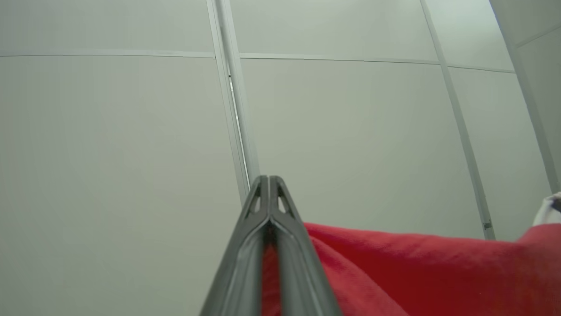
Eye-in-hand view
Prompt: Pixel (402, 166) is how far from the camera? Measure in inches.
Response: Approx. 32.3 in

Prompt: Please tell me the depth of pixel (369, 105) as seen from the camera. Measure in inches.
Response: Approx. 33.1 in

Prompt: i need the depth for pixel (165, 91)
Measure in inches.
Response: Approx. 23.8 in

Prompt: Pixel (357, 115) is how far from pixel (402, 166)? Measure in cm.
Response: Approx. 24.4 cm

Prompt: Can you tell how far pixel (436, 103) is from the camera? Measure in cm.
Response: Approx. 94.0 cm

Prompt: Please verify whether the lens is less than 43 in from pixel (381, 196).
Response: Yes

